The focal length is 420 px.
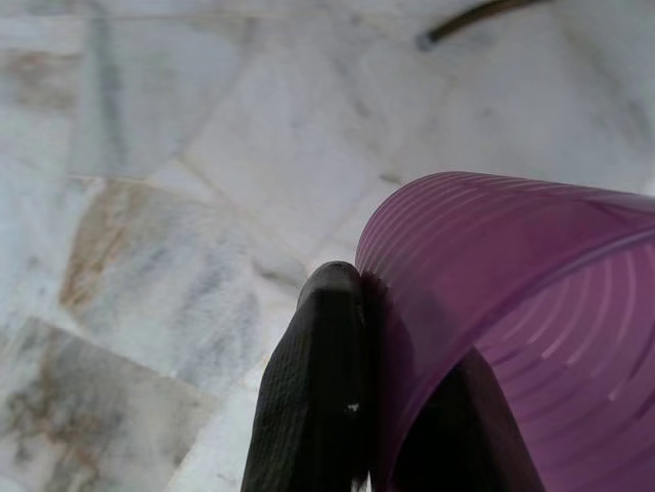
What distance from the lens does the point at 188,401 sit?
0.77 m

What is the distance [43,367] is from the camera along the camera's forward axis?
848 mm

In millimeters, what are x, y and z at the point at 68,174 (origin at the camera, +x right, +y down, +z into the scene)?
(-545, -145, 852)

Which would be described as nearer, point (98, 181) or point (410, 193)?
point (410, 193)

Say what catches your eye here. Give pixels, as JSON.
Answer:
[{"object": "ribbed purple cup", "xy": [512, 309]}]

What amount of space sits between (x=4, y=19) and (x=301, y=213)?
0.80m

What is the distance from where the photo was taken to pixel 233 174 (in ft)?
2.55

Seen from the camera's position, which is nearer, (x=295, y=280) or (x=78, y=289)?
(x=295, y=280)

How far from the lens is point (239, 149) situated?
2.568 ft

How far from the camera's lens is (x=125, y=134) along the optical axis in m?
0.83

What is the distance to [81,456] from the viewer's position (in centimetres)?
82.5

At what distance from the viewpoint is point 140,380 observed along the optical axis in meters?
0.80

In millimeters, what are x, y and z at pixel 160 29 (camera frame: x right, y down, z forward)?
(-345, -434, 829)

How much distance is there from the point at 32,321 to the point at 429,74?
925mm

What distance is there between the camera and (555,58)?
0.74 metres

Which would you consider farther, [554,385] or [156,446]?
[156,446]

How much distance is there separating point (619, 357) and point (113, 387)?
899 mm

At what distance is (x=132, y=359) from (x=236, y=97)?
1.789ft
